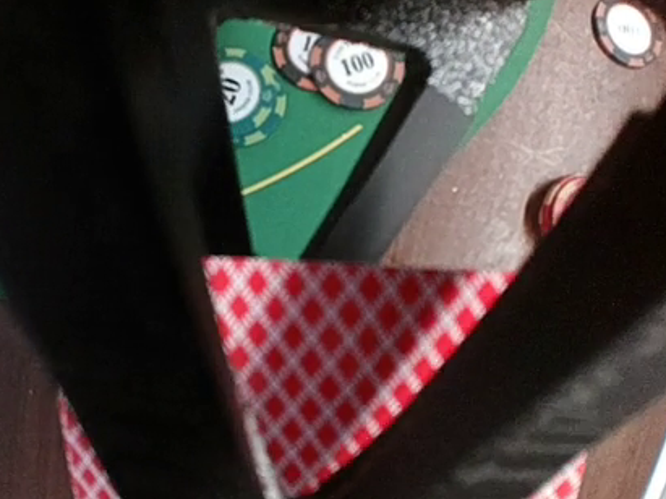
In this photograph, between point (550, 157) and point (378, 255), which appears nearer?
point (378, 255)

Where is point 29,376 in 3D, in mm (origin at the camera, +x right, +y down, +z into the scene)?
(-149, 61, 233)

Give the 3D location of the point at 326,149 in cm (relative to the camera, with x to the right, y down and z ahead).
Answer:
(-0.3, -4.3, 23.2)

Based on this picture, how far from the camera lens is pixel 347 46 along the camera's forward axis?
0.735ft

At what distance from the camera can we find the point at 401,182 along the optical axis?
0.294 ft

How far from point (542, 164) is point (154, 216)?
0.777ft

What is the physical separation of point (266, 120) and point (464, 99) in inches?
5.92

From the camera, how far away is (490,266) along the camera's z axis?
0.780 ft

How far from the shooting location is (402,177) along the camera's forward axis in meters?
0.089

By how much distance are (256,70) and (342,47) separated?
3.8 centimetres

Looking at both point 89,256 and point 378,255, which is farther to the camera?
point 378,255

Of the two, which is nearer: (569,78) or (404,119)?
(404,119)

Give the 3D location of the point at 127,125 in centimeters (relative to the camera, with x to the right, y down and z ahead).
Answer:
(-1.1, -0.7, 2.6)

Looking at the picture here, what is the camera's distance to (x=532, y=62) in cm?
23.5

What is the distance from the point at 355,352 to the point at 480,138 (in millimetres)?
199

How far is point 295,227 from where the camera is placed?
0.762 feet

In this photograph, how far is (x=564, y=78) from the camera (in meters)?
0.236

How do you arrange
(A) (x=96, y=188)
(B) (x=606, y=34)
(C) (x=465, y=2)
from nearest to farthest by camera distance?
(A) (x=96, y=188), (C) (x=465, y=2), (B) (x=606, y=34)

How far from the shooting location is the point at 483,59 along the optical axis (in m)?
0.085

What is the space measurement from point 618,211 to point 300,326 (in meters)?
0.034

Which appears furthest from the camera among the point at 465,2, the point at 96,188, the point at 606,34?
the point at 606,34

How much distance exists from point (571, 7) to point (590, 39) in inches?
0.73

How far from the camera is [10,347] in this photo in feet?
0.763
